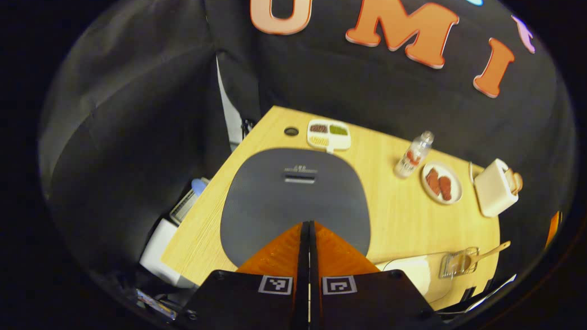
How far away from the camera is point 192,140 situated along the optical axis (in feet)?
2.926

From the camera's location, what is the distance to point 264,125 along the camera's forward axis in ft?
2.296

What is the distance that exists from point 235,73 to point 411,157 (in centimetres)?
92.9

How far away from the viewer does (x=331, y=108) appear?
69.1 centimetres

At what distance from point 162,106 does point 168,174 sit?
1.299 feet

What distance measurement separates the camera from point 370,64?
473mm

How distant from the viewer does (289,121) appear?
72.9cm

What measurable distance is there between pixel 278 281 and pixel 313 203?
20.7 centimetres

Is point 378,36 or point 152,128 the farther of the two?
point 152,128

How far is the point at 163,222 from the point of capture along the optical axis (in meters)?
0.772

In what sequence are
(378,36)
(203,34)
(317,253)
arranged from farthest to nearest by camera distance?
(203,34) > (378,36) > (317,253)

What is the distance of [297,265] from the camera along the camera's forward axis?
91 millimetres

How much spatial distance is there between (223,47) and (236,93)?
322mm

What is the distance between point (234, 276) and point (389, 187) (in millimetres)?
527

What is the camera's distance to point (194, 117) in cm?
82.5

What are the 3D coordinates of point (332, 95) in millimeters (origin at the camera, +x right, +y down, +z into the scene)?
(149, -304, 640)

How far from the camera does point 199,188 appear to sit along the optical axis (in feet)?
3.708

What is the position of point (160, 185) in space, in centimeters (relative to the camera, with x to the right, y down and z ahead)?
(-66.7, 13.3, 72.6)

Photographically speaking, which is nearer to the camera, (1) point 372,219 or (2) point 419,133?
(1) point 372,219

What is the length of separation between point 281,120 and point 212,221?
0.517m

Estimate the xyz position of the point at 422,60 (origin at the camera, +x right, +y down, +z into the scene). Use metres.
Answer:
(0.405, -0.368, 0.367)

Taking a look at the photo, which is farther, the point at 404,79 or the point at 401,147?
the point at 401,147

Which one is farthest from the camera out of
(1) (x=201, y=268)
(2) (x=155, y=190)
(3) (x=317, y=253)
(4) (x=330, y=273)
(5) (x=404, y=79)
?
(2) (x=155, y=190)
